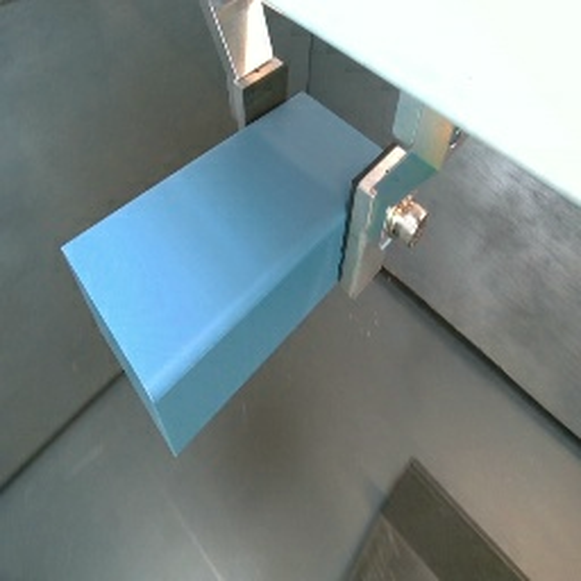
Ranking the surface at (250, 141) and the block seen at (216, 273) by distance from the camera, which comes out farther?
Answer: the surface at (250, 141)
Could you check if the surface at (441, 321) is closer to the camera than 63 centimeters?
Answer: yep
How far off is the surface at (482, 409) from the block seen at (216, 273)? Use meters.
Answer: approx. 0.289 meters
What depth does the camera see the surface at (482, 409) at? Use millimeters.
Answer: approx. 307 millimeters
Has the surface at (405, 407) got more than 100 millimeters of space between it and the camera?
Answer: yep
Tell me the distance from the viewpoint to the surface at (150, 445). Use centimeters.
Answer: approx. 27.7 centimeters
